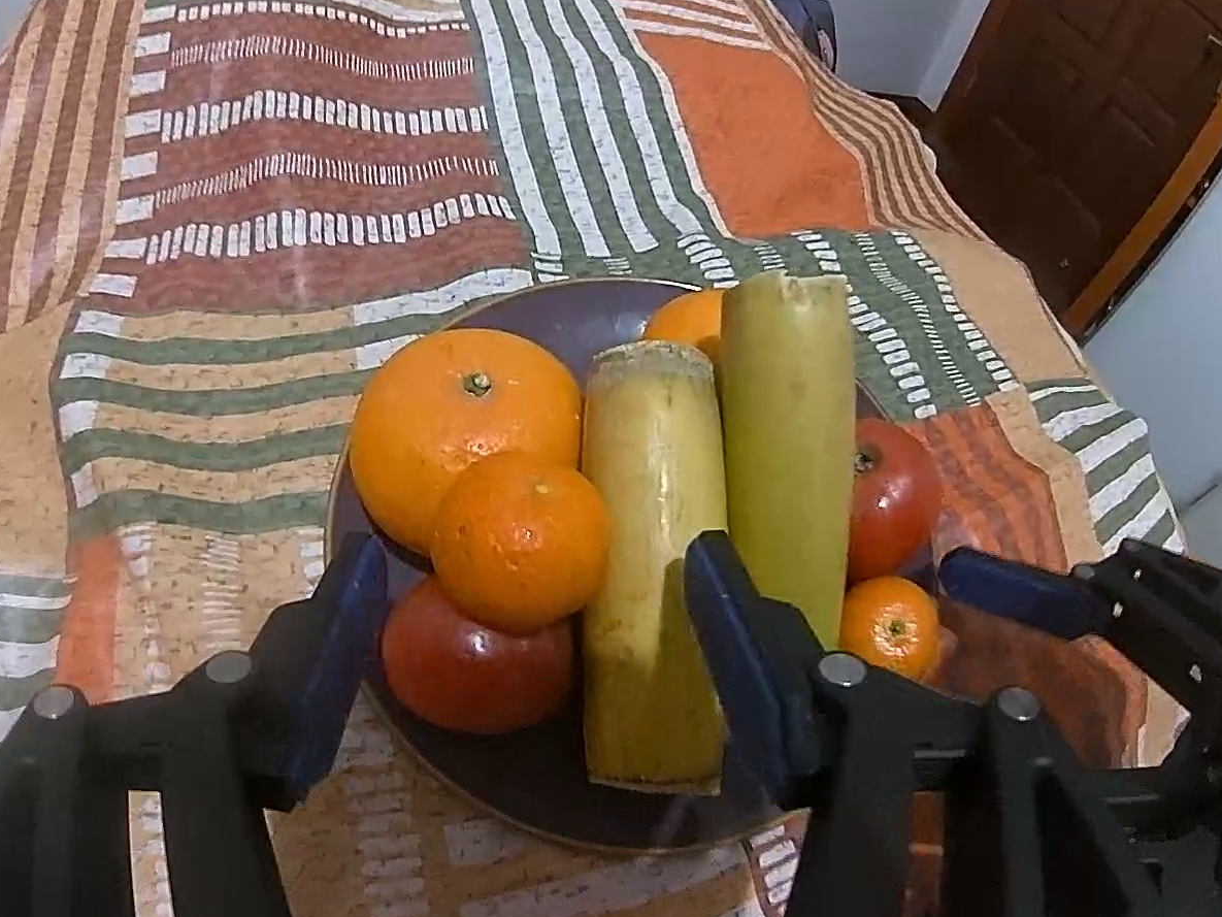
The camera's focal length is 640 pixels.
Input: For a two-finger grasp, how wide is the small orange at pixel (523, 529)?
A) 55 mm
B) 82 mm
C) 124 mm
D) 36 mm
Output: D) 36 mm
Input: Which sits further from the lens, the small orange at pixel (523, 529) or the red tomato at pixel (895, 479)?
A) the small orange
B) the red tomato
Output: B) the red tomato
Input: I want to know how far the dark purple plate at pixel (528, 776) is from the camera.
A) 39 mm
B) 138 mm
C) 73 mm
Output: B) 138 mm
